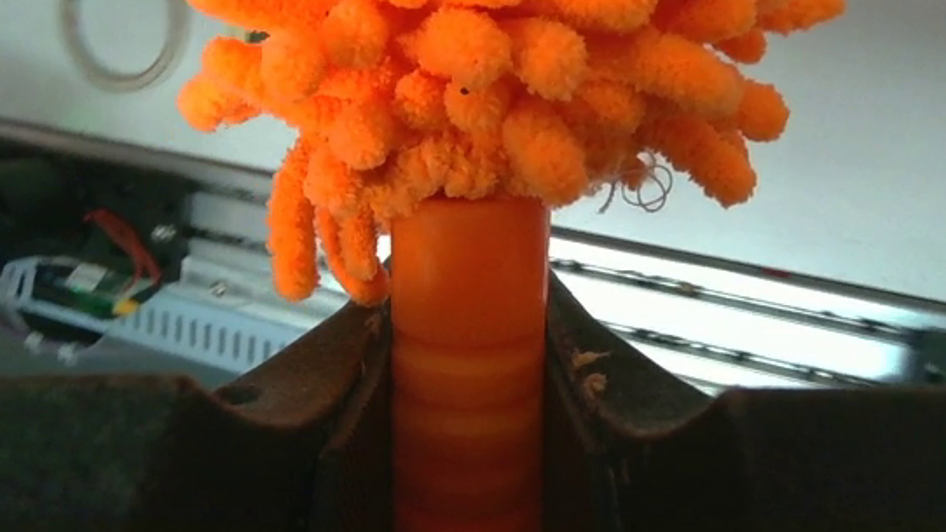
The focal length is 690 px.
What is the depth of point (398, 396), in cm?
10.9
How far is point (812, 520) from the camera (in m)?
0.035
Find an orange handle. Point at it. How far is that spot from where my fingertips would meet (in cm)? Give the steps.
Where the fingertips would meet: at (472, 274), depth ~ 14.9 cm
Orange handle: at (468, 257), depth ~ 10.1 cm
Ahead = object depth - fingertip depth = 10.1 - 14.9 = -4.8 cm
Right of the fingertips ~ 0.0 cm
Down from the fingertips ~ -0.8 cm
Total distance = sqrt(ahead**2 + right**2 + down**2) = sqrt((-4.8)**2 + 0.0**2 + (-0.8)**2) = 4.9 cm
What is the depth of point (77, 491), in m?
0.036
